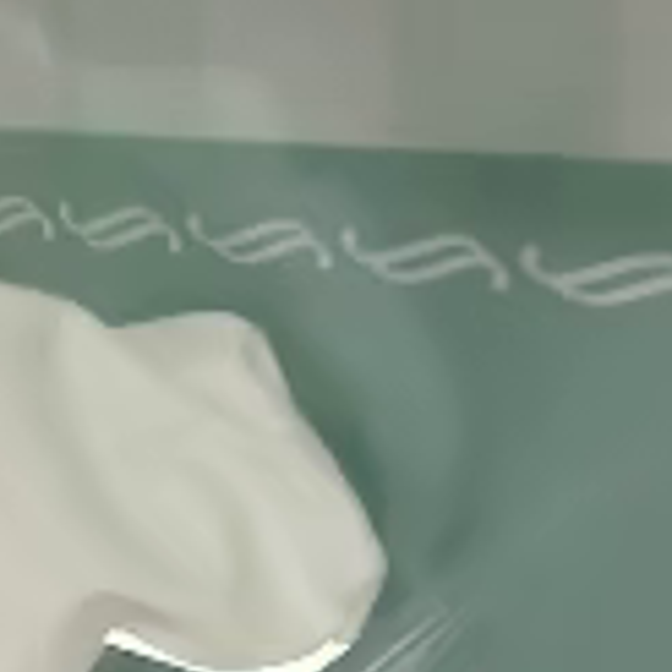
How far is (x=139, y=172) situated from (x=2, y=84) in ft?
0.131

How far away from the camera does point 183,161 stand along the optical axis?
9.86 inches

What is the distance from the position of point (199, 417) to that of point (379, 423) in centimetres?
3.5

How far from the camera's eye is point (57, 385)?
0.722 ft

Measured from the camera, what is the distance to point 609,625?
220 millimetres

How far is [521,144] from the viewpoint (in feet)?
0.702

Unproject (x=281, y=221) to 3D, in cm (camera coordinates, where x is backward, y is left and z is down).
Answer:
(-24.1, 1.0, -2.2)

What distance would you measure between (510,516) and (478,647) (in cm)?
2.8

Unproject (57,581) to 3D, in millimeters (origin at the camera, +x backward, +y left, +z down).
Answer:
(-209, 48, 42)

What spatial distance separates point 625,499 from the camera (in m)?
0.215

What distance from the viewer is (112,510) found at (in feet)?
0.705

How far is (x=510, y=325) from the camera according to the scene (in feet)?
0.724

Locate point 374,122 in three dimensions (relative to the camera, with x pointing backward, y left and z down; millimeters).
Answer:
(-227, -6, -37)

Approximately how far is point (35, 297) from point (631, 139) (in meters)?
0.106

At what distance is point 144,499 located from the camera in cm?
21.8

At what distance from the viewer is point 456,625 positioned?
0.237 meters

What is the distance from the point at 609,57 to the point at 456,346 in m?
0.054

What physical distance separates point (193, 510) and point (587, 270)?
0.079 meters
